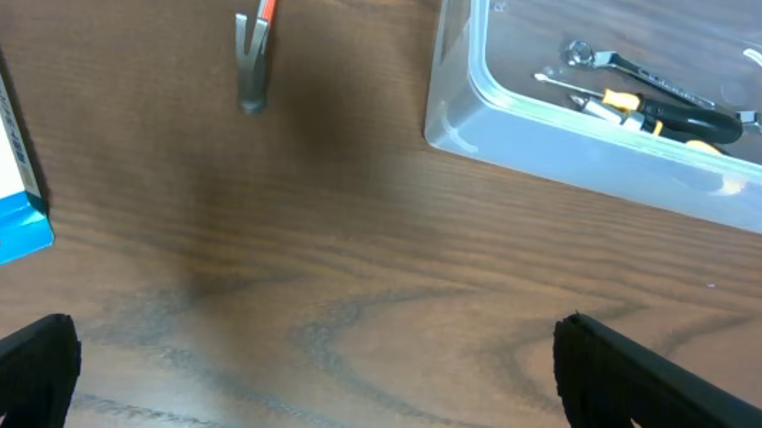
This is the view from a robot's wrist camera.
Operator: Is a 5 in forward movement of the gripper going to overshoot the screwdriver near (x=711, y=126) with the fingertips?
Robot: No.
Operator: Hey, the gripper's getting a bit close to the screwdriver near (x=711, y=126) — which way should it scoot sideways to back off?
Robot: Left.
